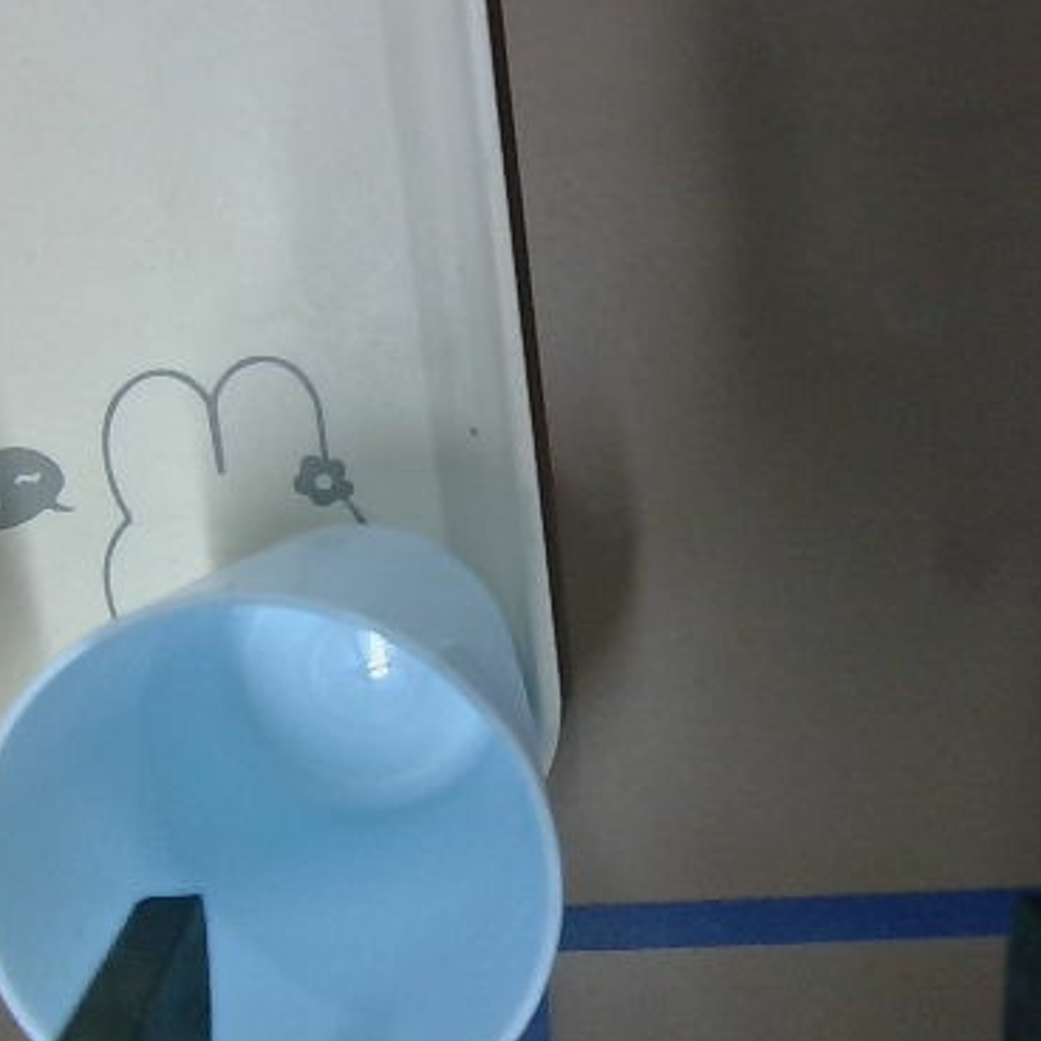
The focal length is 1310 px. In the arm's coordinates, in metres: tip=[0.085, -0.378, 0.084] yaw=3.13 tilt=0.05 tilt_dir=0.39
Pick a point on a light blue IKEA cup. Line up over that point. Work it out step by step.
Light blue IKEA cup: pixel (295, 745)
Spot straight below the gripper: (609, 694)
Gap right in the image ≈ -0.059 m
Gap up in the image ≈ -0.009 m
Image right, in the arm's axes = (cos(yaw), sin(yaw)) = (cos(3.13), sin(3.13)) = (-1.000, 0.012)
Image up, in the arm's axes = (-sin(yaw), cos(yaw)) = (-0.012, -1.000)
Move = gap right · image right + gap up · image up = -0.059 · (-1.000, 0.012) + (-0.009) · (-0.012, -1.000) = (0.059, 0.008) m
Goal = tip + move = (0.085, -0.378) + (0.059, 0.008) = (0.144, -0.370) m
Length of the move = √(0.059² + 0.008²) = 0.060 m
Already lined up (within 0.02 m)? 0.060 ≥ 0.02, so no
